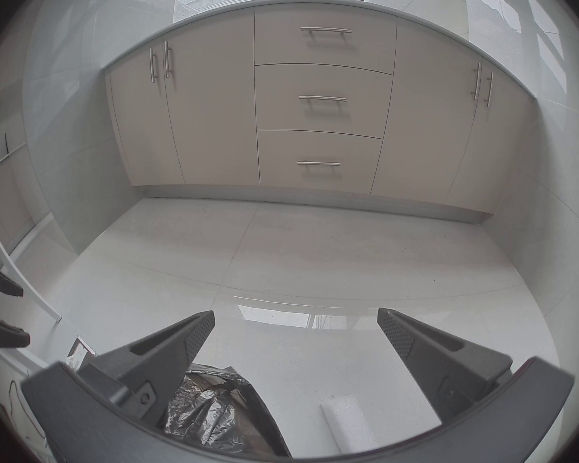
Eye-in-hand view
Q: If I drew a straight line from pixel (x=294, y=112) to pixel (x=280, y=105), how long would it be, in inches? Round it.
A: Roughly 2 inches.
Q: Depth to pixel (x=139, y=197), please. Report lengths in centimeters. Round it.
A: I'd say 83 centimeters.
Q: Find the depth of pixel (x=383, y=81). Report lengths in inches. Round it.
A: 15 inches or so.
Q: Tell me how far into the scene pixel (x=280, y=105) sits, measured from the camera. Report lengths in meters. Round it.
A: Somewhere near 0.49 meters.
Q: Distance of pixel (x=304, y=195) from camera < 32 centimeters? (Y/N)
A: N
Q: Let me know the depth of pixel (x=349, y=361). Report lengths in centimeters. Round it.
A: It's roughly 30 centimeters from the lens.
